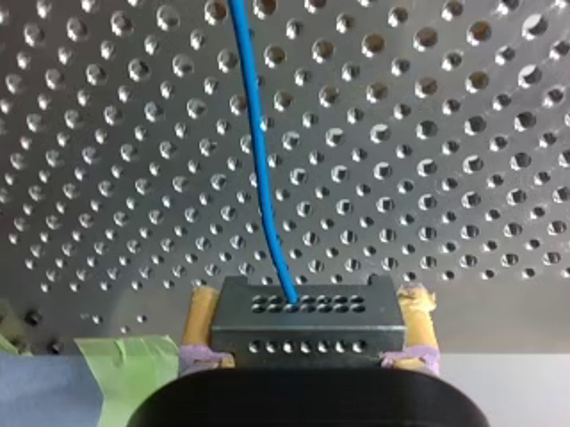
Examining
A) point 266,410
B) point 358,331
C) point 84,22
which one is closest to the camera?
point 266,410

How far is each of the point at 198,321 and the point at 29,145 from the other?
0.644 ft

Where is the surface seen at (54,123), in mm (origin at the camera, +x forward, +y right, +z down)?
(258, -108, -42)

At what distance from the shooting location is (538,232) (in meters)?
0.258

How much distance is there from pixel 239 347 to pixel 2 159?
0.218m

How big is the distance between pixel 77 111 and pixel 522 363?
28.5 cm

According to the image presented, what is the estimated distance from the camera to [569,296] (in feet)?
0.921

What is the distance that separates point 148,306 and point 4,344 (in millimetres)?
118

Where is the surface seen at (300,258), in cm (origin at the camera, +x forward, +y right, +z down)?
(29.2, 0.8, 2.5)

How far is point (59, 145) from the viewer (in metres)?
0.266

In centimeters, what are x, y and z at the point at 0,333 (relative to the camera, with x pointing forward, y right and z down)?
(36.6, -19.1, 8.1)

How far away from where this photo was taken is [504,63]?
21.0 cm

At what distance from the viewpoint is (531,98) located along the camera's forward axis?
21.8cm

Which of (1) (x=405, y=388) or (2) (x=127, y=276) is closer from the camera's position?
(1) (x=405, y=388)

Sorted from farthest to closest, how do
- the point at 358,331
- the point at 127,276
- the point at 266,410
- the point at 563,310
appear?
the point at 127,276, the point at 563,310, the point at 358,331, the point at 266,410

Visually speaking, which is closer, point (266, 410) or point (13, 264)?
point (266, 410)

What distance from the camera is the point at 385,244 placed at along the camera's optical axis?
0.276m

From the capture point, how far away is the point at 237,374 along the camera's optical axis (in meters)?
0.084

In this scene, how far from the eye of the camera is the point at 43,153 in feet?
0.885

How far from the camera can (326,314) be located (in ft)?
0.360

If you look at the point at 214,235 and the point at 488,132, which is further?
the point at 214,235

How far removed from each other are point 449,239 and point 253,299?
0.580ft

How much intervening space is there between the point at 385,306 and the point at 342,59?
135 mm
